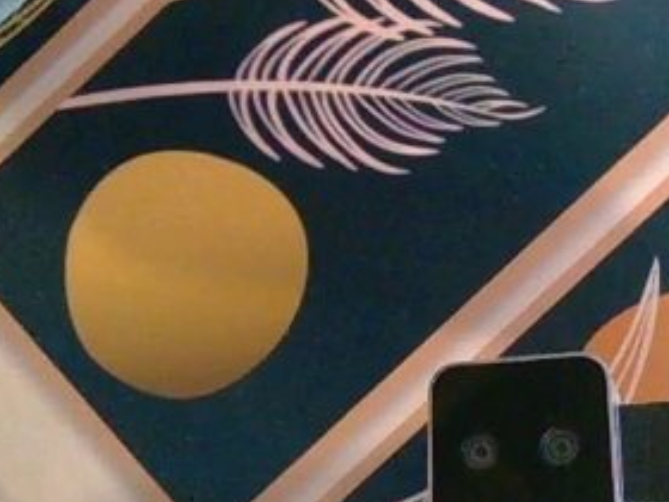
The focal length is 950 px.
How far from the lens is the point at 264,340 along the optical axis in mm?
672

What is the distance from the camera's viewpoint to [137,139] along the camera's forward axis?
27.67 inches

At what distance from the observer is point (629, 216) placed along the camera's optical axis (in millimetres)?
641

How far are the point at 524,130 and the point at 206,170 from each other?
0.228 meters

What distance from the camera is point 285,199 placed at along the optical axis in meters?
0.681

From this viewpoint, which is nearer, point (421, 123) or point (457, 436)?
point (457, 436)

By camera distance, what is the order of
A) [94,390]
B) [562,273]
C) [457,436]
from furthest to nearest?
[94,390] > [562,273] > [457,436]

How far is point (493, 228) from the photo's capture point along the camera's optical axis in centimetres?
65.6

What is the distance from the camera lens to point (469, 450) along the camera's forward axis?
0.690ft

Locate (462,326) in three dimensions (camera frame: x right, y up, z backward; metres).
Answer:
(0.089, -0.053, -0.652)

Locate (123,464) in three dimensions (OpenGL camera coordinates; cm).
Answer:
(-15.0, -15.3, -67.6)

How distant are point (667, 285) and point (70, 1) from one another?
47.8 cm

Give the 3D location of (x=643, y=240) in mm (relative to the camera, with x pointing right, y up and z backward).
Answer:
(213, 7, -638)

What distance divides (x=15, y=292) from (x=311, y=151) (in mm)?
240

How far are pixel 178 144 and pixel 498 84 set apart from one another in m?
0.233

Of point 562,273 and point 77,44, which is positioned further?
point 77,44

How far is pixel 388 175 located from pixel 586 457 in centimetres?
47.9

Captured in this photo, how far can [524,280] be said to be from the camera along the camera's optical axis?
0.648m

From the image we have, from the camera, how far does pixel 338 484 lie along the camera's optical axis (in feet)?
2.141

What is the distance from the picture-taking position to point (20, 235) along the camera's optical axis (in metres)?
0.709

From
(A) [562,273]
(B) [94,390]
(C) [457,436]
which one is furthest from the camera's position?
(B) [94,390]

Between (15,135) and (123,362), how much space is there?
0.613ft

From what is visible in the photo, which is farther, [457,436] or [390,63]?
[390,63]
